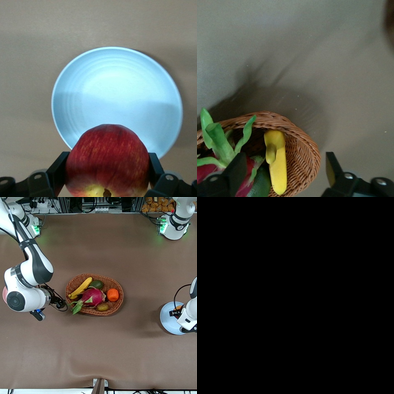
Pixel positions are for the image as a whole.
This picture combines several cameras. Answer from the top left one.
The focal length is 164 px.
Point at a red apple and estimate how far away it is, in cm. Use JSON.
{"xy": [107, 158], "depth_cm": 11.5}
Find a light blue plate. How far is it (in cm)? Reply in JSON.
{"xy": [109, 92], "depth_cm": 25.9}
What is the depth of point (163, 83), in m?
0.230
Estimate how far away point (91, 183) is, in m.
0.115
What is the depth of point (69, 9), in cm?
23.4
